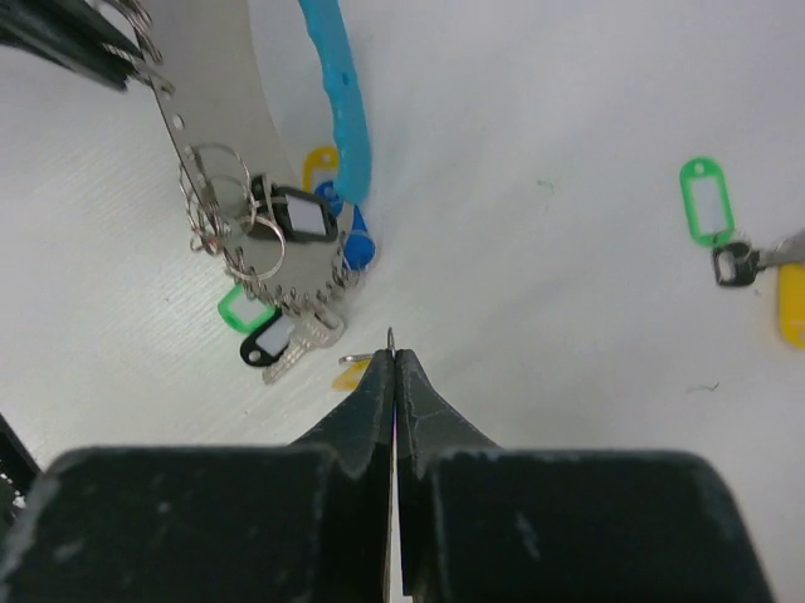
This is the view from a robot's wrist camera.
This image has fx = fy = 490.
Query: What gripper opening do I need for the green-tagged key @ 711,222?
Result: 2 cm.
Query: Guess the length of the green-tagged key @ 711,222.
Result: 5 cm.
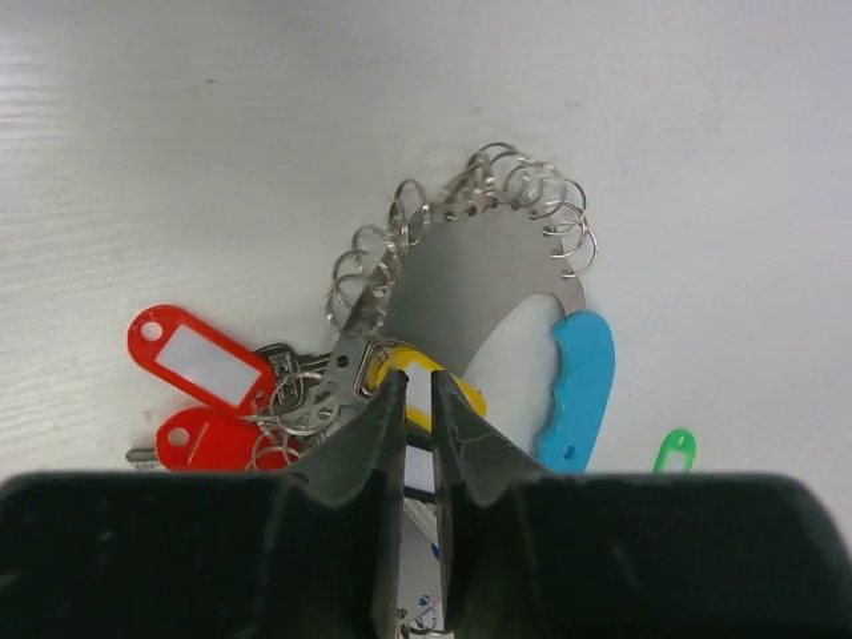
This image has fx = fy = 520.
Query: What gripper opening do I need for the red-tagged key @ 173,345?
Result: 2 cm.
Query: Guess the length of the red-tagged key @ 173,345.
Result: 5 cm.
